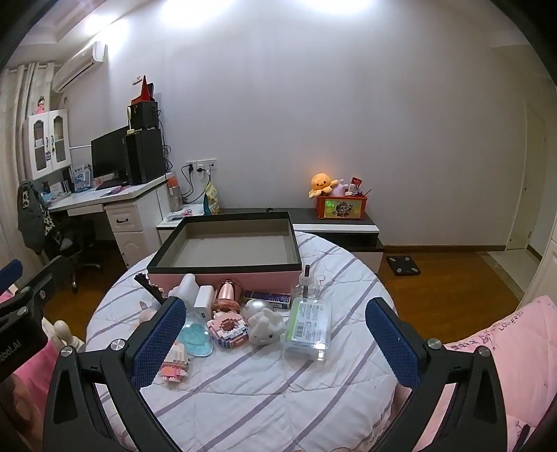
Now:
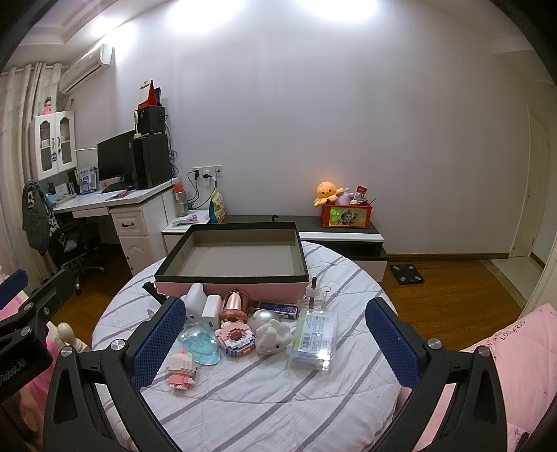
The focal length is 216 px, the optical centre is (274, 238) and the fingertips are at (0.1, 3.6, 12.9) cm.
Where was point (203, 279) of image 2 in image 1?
[196, 269]
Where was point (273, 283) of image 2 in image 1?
[265, 272]
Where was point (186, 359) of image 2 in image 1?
[178, 350]
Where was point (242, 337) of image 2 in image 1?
[234, 327]
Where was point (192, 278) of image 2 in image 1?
[184, 269]
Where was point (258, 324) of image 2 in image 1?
[250, 314]
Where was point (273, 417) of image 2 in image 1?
[267, 409]
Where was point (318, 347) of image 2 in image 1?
[312, 336]
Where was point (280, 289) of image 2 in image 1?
[273, 278]
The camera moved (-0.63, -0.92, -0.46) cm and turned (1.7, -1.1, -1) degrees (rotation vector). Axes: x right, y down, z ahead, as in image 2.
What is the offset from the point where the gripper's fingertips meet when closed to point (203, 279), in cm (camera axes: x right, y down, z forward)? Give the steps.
In image 1: (196, 269)
Lens distortion: small
Corrected for the turn = (196, 269) rotated by (-1.7, 1.1, 1) degrees = (200, 274)
Shift in y = 274 - 279 = -5 px, too small to triangulate
Depth by eye ≈ 34.6 cm
Right of the camera ≈ -11.9 cm
Down from the camera ≈ 6.9 cm
Offset = (right, down, depth) - fingertips = (-11.9, 6.9, 34.6) - (0.1, 3.6, 12.9) = (-12.0, 3.3, 21.7) cm
If I closed now, would that point be between the fingertips? no
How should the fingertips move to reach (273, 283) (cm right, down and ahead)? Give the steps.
In image 1: (265, 272)
Lens distortion: small
Corrected for the turn = (265, 272) rotated by (-1.7, 1.1, 1) degrees = (268, 278)
Shift in x = 268 - 273 = -5 px, too small to triangulate
Depth by eye ≈ 34.9 cm
Right of the camera = (x - centre x) · depth / focal length = (273 - 274) · 34.9 / 216 = -0.2 cm
Down from the camera = (y - centre y) · depth / focal length = (283 - 238) · 34.9 / 216 = 7.3 cm
Offset = (right, down, depth) - fingertips = (-0.2, 7.3, 34.9) - (0.1, 3.6, 12.9) = (-0.3, 3.7, 22.0) cm
If I closed now, would that point be between the fingertips? no
